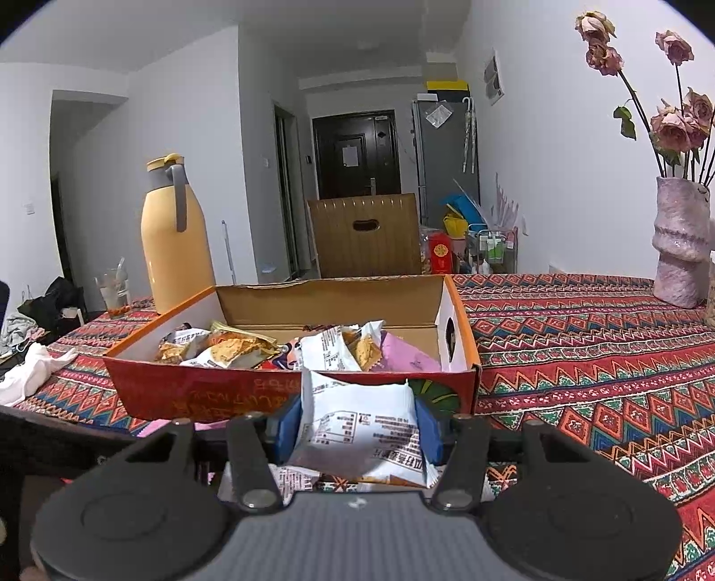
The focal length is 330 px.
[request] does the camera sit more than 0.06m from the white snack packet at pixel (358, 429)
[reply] yes
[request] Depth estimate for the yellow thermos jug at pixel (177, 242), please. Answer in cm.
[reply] 53.2cm
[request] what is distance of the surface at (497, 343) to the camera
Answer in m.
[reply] 0.363m
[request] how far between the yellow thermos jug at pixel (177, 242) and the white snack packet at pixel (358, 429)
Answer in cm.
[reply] 56.0cm
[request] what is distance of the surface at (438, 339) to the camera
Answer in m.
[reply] 0.378m
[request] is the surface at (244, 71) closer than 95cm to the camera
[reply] no
